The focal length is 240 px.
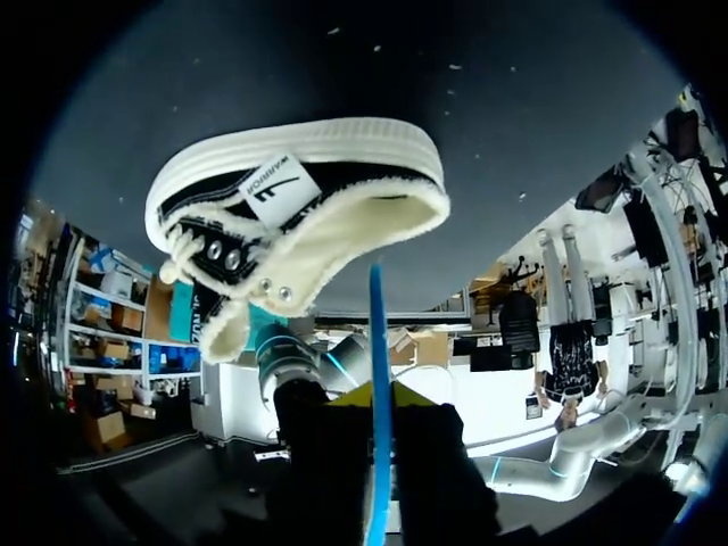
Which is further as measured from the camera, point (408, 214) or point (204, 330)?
point (408, 214)

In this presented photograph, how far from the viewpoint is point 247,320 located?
0.164 m

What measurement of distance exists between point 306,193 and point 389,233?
0.071 m

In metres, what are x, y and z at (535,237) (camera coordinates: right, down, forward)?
(1.317, -0.452, 1.677)

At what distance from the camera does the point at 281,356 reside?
0.316m

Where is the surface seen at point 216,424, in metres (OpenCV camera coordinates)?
(-2.866, 2.361, 2.973)

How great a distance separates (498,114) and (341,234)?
142 mm

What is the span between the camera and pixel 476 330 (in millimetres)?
2661

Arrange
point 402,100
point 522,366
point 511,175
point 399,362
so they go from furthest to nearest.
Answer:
1. point 522,366
2. point 399,362
3. point 511,175
4. point 402,100

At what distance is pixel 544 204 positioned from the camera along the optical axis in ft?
0.595

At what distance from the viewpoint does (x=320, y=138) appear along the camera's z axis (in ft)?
0.365

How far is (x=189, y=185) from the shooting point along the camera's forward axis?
11.1 cm

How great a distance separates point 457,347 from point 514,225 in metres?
3.124

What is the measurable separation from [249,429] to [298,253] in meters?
4.433

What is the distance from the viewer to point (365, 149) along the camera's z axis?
111mm

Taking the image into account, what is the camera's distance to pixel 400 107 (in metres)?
0.106

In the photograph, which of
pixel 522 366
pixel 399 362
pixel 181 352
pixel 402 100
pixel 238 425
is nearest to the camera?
pixel 402 100

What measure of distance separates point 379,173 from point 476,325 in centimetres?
283.3

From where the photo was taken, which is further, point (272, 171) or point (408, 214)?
point (408, 214)

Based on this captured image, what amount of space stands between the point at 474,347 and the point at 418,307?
2705 mm

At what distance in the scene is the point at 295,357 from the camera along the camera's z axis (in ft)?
1.038

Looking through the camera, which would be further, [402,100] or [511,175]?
[511,175]

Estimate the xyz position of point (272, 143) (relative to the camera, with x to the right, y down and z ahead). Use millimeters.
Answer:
(-63, -86, 111)
